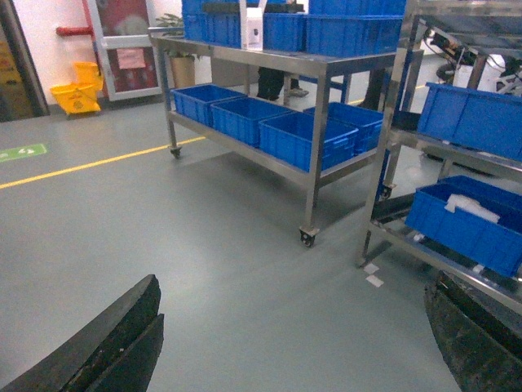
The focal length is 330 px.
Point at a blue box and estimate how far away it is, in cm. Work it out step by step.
Pixel: (481, 120)
Endpoints: (469, 146), (481, 91)
Size in pixels = sqrt((481 - 469)^2 + (146 - 91)^2) = 56 px
True size ≈ 17.1 cm
Distance from the camera = focal length * true size / size in pixels = 330 * 17.1 / 56 = 100.8 cm
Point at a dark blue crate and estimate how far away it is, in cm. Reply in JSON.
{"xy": [238, 118], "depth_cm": 185.0}
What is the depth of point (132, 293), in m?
0.089
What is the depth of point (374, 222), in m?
1.426
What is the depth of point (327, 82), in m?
1.289
